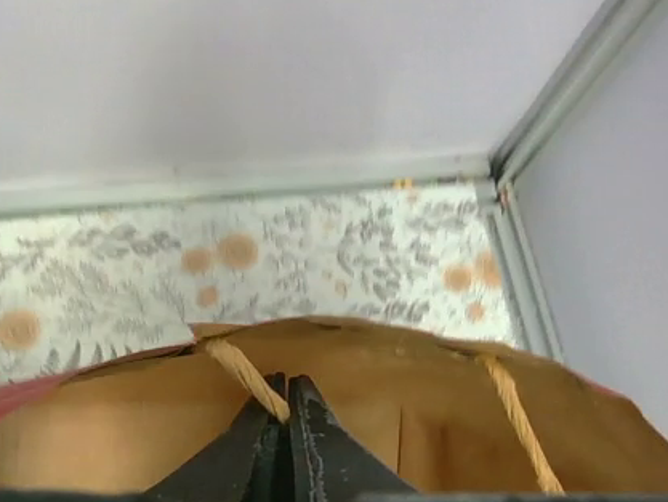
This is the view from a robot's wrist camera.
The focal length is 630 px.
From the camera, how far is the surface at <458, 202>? 678mm
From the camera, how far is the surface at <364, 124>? 629mm
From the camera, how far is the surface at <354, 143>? 657mm
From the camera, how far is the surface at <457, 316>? 621mm
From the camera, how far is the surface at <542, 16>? 538mm
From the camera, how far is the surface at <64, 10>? 430mm
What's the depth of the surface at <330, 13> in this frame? 487mm
